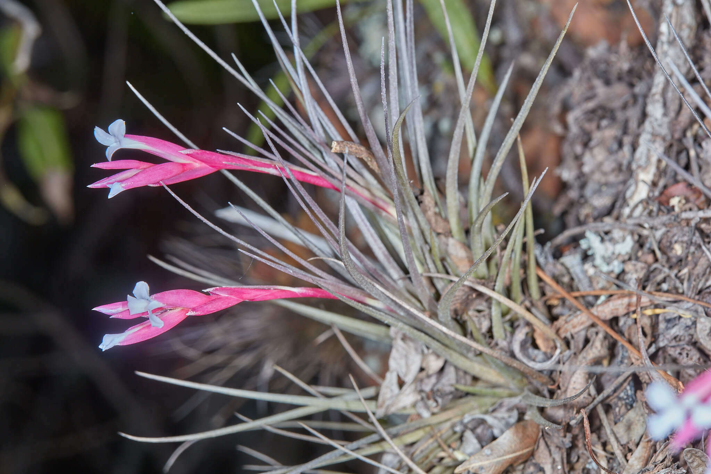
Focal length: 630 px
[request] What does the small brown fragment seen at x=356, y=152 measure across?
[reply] It's about 0.003 metres across.
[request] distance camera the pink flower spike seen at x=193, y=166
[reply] Roughly 0.163 metres.
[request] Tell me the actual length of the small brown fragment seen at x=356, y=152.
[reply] 0.015 metres end to end.
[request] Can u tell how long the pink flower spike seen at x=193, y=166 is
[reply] Looks like 0.076 metres.
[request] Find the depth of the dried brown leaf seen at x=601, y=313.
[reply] It's about 0.184 metres away.
